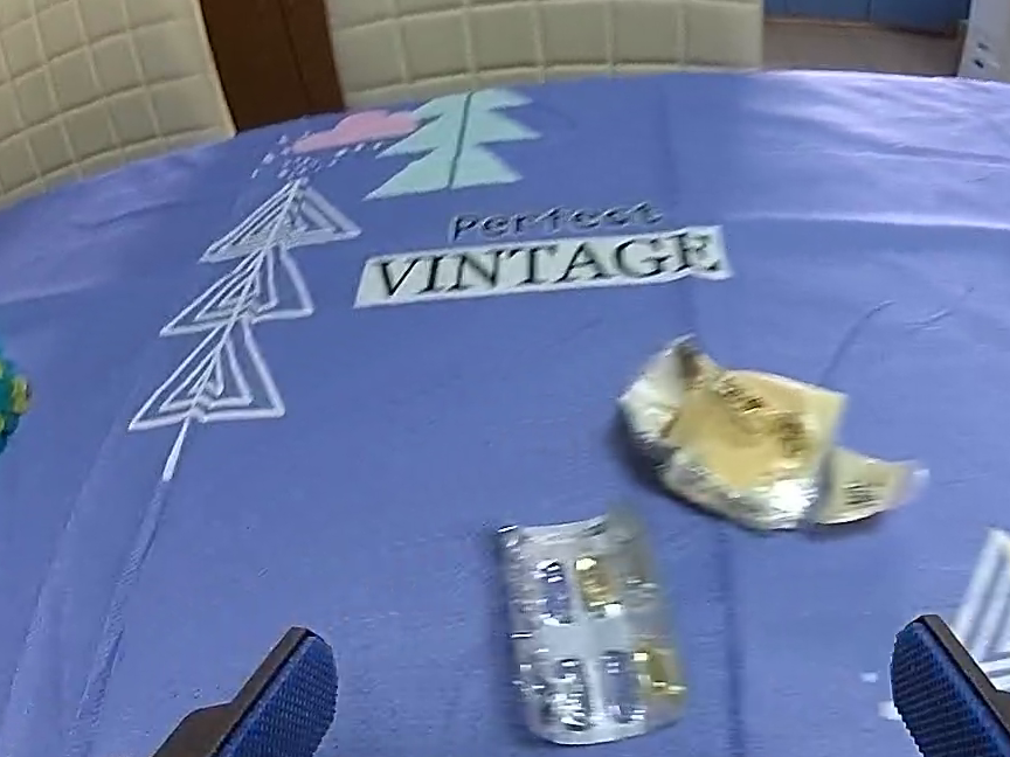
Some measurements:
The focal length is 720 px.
The vertical direction in the picture that takes the silver pill strip to the crumpled yellow wrapper is up.
To bring the crumpled yellow wrapper to the horizontal middle of the image, push it to the left.
